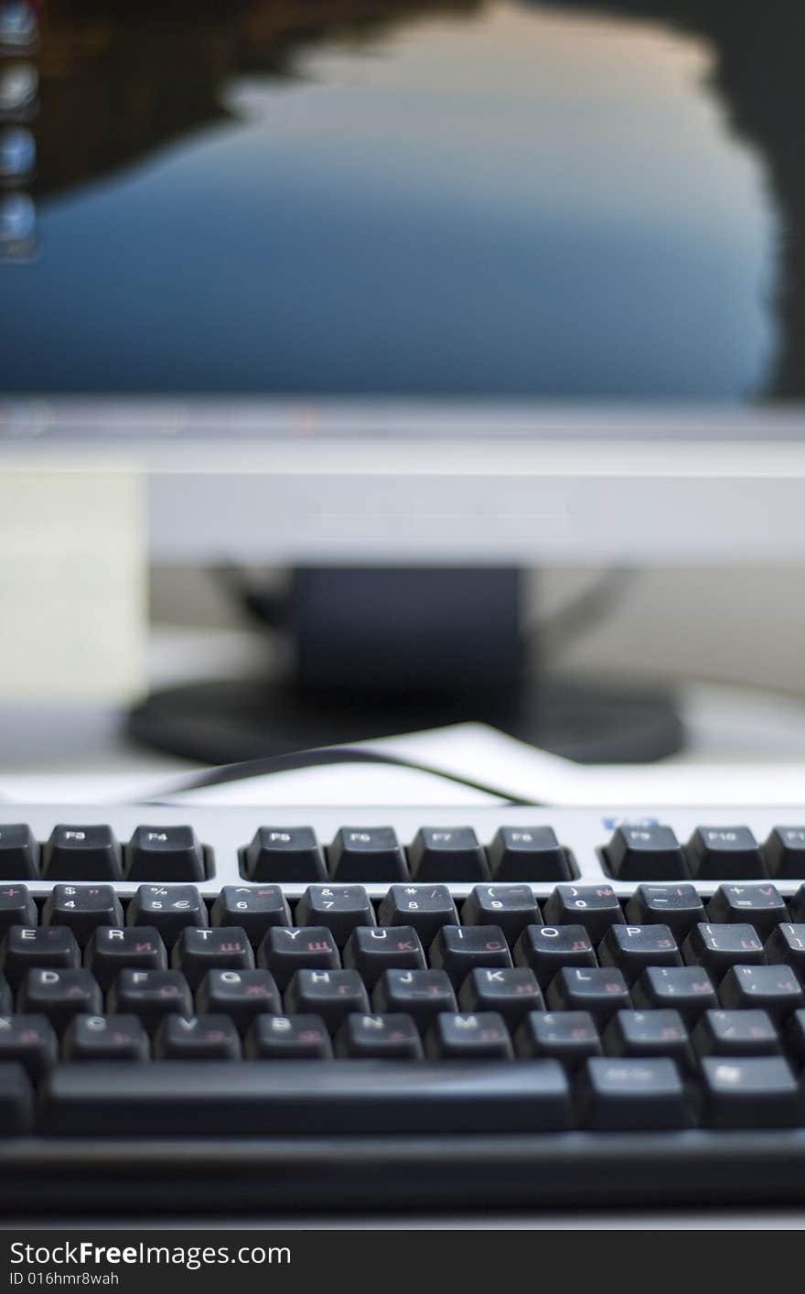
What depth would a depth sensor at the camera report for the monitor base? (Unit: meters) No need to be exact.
0.68 m

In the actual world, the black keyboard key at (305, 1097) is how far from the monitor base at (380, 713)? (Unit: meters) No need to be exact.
0.27 m

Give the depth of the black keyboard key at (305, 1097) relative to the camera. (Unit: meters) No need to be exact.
0.41 m

